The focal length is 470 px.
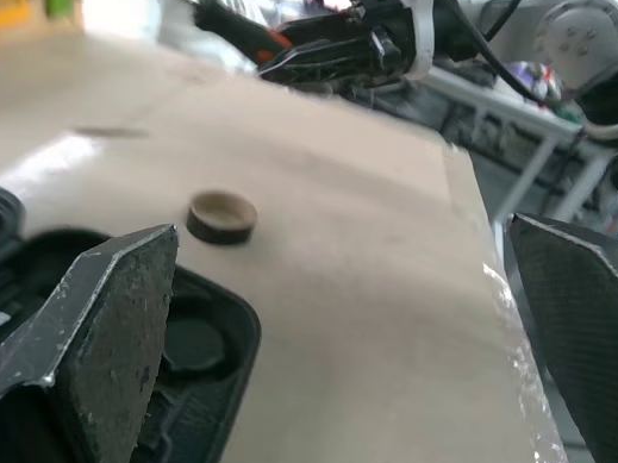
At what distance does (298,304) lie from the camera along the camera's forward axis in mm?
309

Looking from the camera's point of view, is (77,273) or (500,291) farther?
(500,291)

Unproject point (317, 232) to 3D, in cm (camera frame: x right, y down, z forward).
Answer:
(0.7, 0.1, 38.3)

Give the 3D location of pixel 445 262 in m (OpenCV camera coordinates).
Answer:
(0.118, 0.027, 0.409)

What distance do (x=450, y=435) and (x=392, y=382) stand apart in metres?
0.041

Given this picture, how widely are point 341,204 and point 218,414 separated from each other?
0.861 ft

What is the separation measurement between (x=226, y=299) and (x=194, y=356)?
41 mm

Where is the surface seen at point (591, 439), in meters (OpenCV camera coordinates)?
(0.044, 0.032, 0.074)

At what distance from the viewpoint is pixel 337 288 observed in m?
0.335

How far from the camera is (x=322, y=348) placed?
0.282 m

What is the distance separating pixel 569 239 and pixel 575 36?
0.297 metres

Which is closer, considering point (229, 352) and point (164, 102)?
point (229, 352)

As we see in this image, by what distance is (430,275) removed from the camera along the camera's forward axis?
1.260 feet

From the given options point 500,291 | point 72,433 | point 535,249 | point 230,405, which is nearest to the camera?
point 72,433

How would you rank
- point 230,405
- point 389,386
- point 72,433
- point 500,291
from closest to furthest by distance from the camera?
point 72,433
point 230,405
point 389,386
point 500,291

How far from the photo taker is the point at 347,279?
347 mm

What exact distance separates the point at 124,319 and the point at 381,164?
497 mm

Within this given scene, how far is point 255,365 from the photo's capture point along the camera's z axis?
0.257 metres

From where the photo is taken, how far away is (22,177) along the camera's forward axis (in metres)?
0.324

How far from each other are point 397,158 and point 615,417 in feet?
1.723

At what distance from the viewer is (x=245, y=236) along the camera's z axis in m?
0.343

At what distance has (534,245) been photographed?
91 millimetres

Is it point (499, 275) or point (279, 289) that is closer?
point (279, 289)
